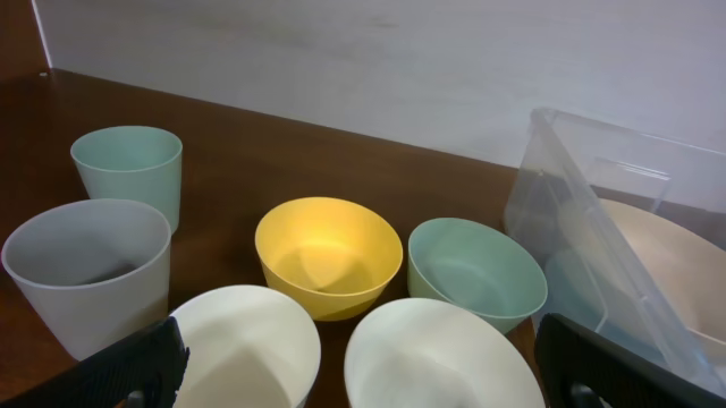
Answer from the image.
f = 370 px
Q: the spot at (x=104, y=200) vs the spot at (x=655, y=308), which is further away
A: the spot at (x=104, y=200)
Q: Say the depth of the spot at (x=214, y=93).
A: 23.4 in
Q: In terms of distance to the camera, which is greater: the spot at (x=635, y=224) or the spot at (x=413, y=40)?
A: the spot at (x=413, y=40)
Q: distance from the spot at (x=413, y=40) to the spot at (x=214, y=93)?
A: 12.8 in
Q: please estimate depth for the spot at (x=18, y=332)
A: 9.4 in
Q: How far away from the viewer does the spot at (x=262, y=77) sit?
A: 22.6 in
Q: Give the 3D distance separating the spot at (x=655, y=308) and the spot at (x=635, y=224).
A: 11.2 in
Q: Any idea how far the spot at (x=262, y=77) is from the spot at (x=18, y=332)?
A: 17.5 in
